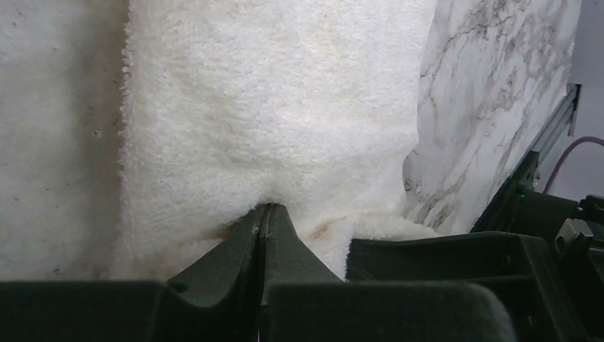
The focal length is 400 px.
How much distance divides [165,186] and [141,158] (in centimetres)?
1.0

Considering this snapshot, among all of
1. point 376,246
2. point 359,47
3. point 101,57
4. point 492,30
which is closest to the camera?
point 101,57

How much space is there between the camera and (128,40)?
0.317ft

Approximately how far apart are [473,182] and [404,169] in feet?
0.476

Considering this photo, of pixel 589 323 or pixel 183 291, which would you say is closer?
pixel 183 291

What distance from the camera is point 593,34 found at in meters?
0.585

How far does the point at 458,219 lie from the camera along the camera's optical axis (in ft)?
1.148

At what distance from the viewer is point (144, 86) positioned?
96 millimetres

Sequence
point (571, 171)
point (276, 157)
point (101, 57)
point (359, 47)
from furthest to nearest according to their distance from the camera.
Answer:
point (571, 171) > point (359, 47) > point (276, 157) > point (101, 57)

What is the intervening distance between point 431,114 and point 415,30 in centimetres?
8.7

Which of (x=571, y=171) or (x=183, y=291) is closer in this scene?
(x=183, y=291)

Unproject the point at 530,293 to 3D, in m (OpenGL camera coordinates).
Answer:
(0.084, -0.045, -0.150)

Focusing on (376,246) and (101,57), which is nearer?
(101,57)

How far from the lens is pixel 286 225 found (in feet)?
0.388

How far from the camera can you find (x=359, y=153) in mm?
167

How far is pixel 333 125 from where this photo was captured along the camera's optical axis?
0.499 ft

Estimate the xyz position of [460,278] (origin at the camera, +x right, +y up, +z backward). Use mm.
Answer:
(69, -47, -176)

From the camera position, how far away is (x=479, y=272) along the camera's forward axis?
0.174 m

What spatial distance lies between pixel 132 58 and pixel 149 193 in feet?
0.116

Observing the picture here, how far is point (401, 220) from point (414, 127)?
4.8 cm

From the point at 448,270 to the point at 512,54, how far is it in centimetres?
26.3

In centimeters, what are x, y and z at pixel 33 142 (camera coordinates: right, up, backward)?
(-6.3, 0.7, -9.0)

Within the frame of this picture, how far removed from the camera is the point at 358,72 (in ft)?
0.513
